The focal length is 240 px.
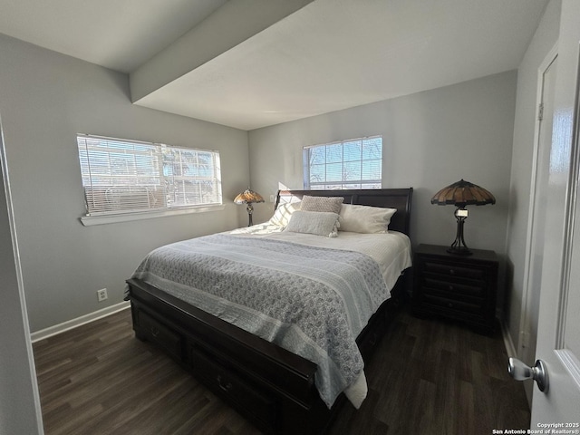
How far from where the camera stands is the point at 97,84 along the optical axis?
2.49m

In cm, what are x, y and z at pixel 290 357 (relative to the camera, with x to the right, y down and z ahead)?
(0, 69, 120)

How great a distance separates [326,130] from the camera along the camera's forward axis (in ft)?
11.1

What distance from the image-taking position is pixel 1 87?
1967 millimetres

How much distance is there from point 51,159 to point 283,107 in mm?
2441

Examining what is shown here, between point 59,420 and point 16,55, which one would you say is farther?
point 16,55

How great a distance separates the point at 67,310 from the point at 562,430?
3358mm

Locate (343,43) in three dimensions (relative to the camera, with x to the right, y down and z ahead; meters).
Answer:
(0.39, -1.26, 1.76)

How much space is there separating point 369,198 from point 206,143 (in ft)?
8.05

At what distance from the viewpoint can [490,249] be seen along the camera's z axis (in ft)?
7.93

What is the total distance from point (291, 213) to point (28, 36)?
286 cm

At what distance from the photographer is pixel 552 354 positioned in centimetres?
53

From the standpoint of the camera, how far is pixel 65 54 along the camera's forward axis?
227 centimetres

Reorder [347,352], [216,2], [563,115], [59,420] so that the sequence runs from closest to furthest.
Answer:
[563,115] → [347,352] → [59,420] → [216,2]

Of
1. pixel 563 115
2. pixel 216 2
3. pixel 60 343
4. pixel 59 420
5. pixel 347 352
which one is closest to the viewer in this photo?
pixel 563 115

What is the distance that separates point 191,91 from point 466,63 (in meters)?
2.57

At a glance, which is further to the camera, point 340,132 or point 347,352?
point 340,132

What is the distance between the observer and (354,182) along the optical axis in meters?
3.29

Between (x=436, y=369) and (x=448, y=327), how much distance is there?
0.67 m

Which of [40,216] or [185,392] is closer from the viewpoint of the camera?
[185,392]

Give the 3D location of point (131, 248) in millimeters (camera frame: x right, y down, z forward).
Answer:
(-1858, 367, 2848)

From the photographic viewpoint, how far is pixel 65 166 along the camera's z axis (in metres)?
2.33

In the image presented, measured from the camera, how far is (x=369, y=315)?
1537 millimetres
